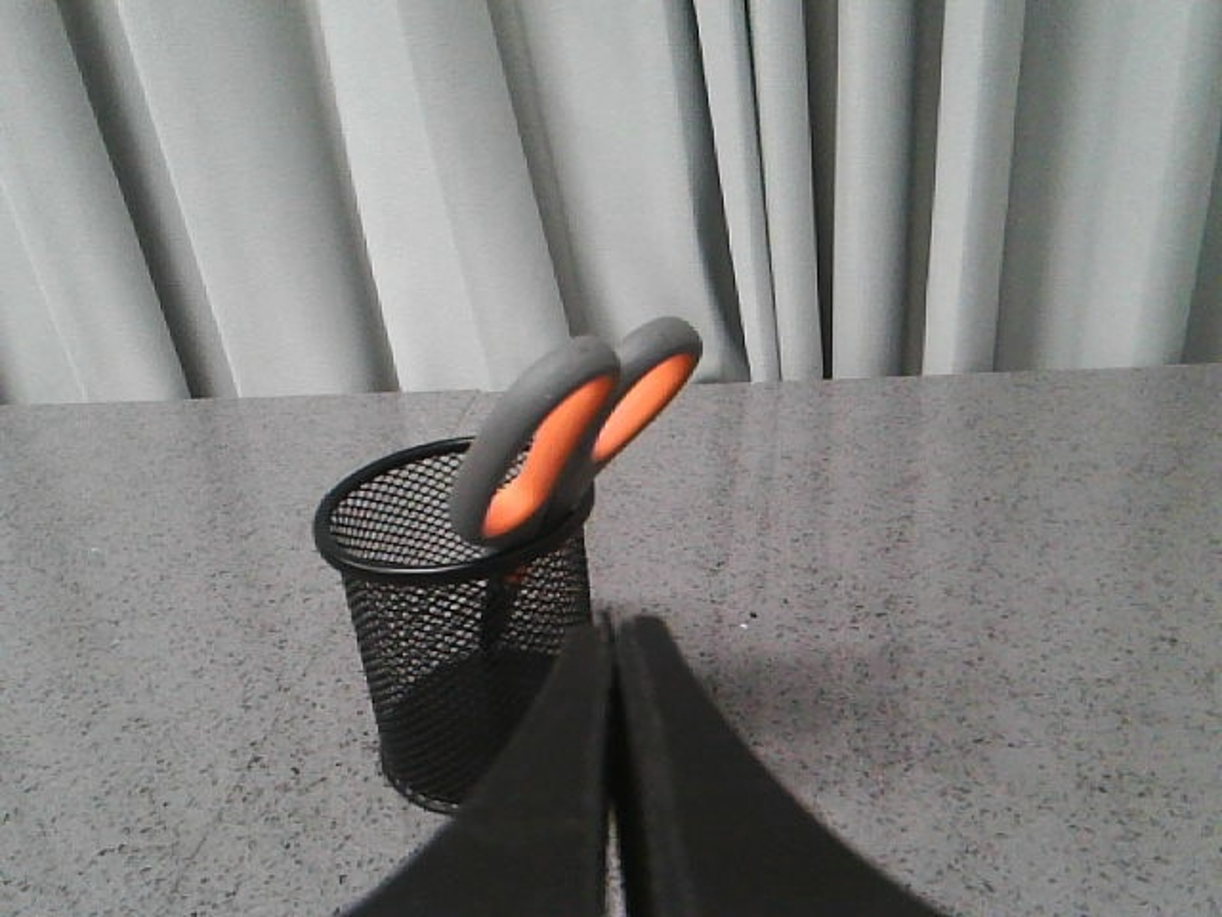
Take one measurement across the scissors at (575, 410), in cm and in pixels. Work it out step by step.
True size ≈ 7.5 cm
Edge pixels: (463, 535), (658, 319)
Size in pixels = √((658 - 463)² + (535 - 319)²) = 291 px
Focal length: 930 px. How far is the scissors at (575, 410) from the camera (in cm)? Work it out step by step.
Depth = focal length × true size / size in pixels = 930 × 7.5 / 291 = 24.0 cm
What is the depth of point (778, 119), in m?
0.555
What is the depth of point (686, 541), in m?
0.442
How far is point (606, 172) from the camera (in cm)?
60.8
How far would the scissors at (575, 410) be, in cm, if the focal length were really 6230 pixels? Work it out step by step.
Depth = focal length × true size / size in pixels = 6230 × 7.5 / 291 = 160.6 cm
